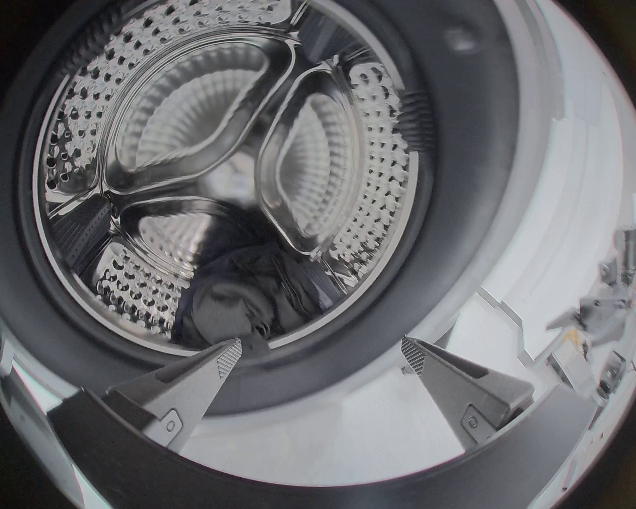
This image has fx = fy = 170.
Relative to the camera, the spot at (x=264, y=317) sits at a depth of 21 cm.
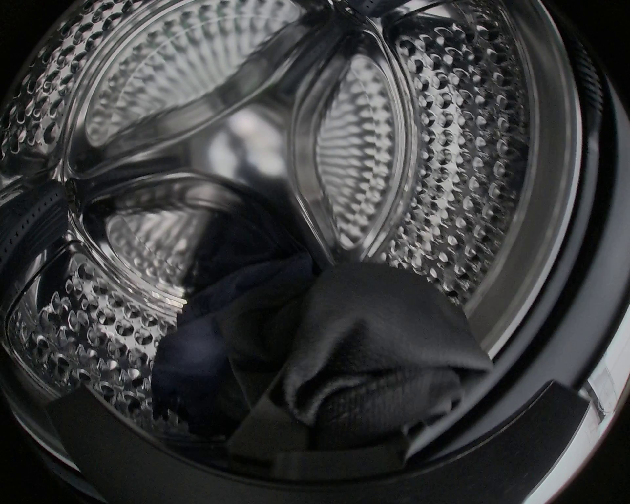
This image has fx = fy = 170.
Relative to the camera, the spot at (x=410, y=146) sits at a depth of 22 cm.
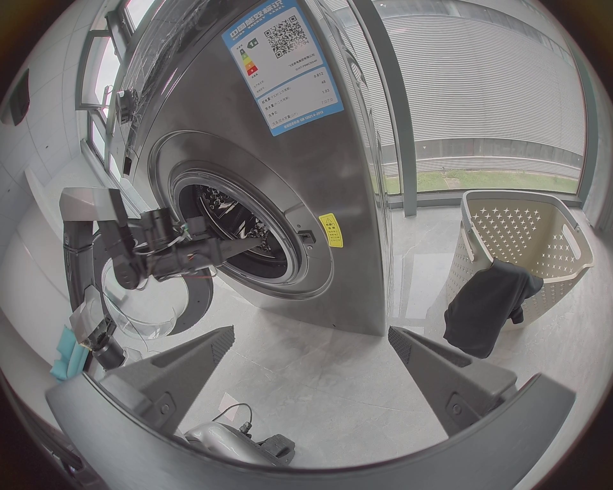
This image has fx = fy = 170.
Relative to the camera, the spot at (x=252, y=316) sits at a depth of 74 cm.
